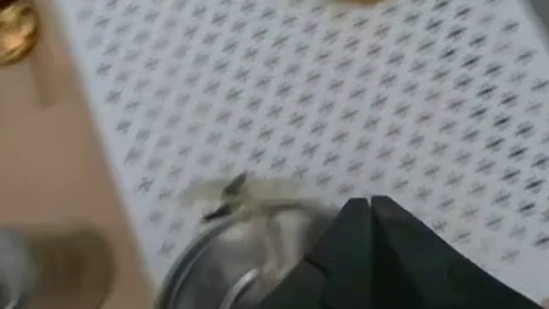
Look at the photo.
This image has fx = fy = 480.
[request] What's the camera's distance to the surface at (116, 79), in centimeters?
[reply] 25.4 centimeters
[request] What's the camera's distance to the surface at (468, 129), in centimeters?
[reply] 21.9 centimeters
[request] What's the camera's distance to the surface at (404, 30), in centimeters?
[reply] 23.1 centimeters
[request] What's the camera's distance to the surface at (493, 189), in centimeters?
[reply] 21.4 centimeters
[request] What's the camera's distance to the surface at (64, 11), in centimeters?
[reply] 26.5 centimeters
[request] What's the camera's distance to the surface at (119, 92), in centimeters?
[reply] 25.3 centimeters
